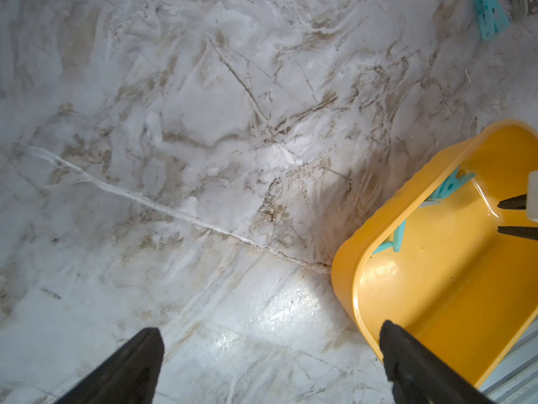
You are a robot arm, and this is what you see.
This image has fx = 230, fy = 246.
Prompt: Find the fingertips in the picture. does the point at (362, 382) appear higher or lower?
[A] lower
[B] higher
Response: A

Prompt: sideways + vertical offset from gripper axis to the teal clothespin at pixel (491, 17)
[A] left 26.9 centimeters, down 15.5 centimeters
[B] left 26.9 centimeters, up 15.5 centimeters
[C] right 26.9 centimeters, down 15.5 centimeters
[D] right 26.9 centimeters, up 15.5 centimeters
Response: D

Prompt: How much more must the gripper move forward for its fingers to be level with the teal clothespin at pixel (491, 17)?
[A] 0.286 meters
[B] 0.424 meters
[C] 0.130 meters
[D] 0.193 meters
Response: A

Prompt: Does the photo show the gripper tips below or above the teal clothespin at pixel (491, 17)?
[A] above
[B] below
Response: B

